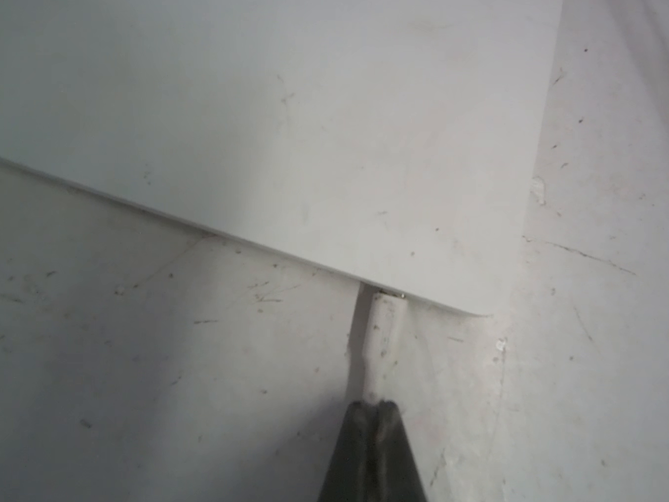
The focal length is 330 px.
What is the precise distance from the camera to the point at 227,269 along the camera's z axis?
0.110m

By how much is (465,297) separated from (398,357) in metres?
0.027

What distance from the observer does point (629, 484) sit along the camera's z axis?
9.5cm

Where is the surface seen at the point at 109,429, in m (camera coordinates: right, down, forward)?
(-0.061, 0.046, 0.103)

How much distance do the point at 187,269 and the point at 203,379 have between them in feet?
0.103

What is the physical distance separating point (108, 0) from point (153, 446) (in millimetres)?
135

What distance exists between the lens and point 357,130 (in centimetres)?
10.9

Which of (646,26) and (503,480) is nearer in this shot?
(503,480)

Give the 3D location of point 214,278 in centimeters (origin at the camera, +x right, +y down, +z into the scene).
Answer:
(-3.6, 0.8, 10.9)

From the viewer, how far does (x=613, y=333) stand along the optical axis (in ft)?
0.336

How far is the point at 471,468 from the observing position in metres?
0.098

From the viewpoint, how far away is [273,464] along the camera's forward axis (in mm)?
100

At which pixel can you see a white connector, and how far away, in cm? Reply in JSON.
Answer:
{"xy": [386, 320], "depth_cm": 9.9}

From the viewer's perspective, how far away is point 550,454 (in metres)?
0.097

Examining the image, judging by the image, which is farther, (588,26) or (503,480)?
(588,26)

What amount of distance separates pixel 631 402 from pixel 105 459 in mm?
159

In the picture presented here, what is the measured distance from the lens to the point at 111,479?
0.101 m
